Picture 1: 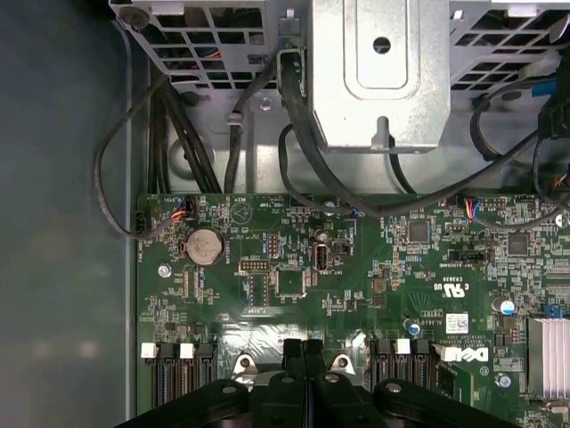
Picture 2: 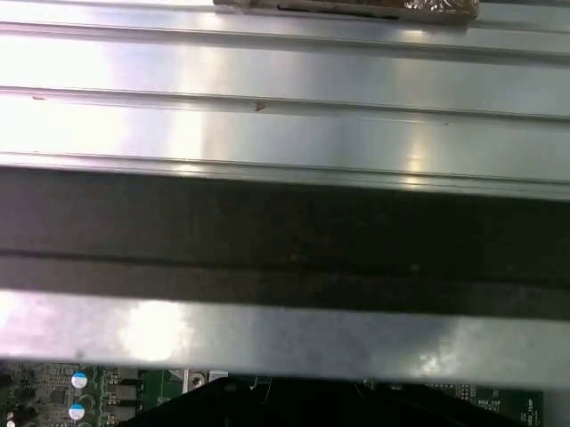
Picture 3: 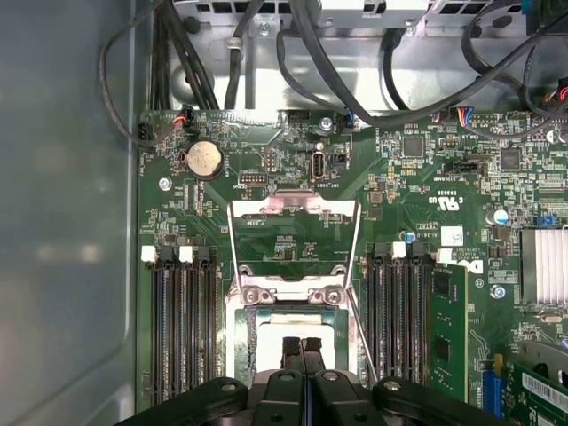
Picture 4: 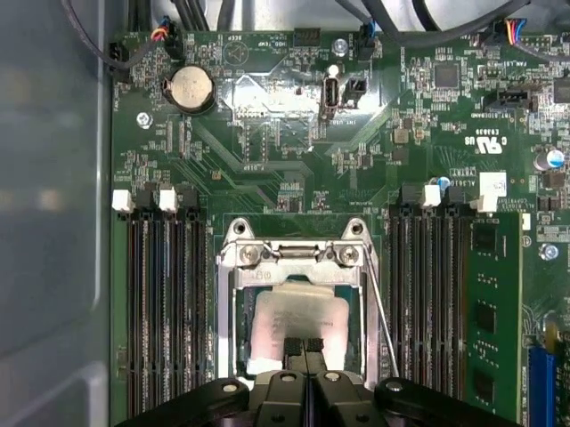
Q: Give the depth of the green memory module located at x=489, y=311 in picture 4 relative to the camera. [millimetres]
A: 147 mm
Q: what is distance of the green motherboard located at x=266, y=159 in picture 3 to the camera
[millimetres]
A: 207 mm
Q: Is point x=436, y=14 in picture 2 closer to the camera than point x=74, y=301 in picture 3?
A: No
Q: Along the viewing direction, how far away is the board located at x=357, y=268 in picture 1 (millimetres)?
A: 203 mm
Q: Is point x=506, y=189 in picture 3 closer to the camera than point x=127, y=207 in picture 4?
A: No
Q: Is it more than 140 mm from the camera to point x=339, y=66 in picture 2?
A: Yes
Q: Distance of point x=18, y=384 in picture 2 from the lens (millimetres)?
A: 177 mm
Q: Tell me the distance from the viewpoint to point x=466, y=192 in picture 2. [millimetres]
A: 218 mm
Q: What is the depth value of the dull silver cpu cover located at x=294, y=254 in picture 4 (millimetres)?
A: 163 mm
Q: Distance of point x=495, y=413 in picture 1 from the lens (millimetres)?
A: 202 mm
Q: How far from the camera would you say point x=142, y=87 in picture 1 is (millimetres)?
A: 206 mm
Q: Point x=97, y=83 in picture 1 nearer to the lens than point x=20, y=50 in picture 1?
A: No
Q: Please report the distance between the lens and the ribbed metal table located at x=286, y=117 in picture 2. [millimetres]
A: 217 mm
